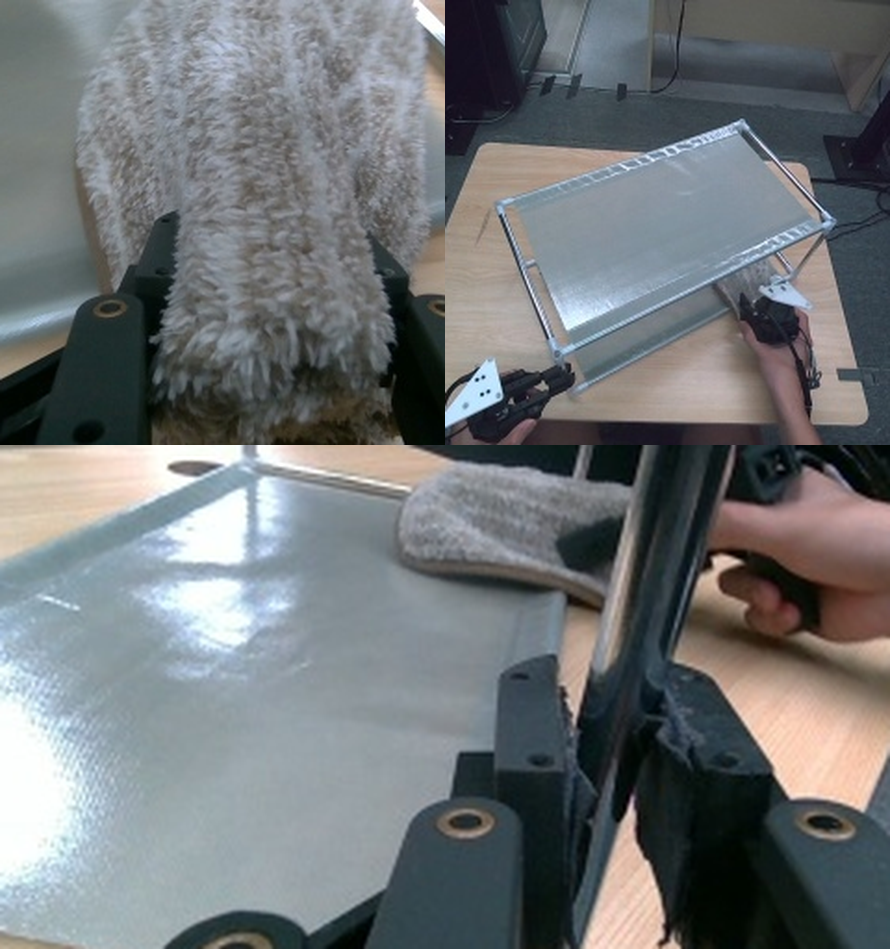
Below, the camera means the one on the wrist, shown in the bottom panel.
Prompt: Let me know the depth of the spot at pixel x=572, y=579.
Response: 16 in

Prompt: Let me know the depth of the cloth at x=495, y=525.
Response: 17 in

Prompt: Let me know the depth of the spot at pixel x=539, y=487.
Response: 17 in

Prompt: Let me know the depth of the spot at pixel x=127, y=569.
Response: 15 in

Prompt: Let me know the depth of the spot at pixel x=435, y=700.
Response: 12 in

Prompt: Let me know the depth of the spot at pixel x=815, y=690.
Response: 14 in

